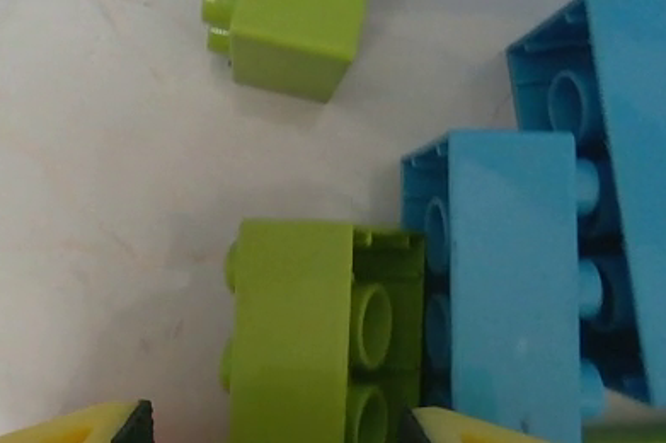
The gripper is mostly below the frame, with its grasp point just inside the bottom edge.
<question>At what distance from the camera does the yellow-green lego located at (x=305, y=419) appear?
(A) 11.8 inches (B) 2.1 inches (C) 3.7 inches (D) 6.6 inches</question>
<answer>C</answer>
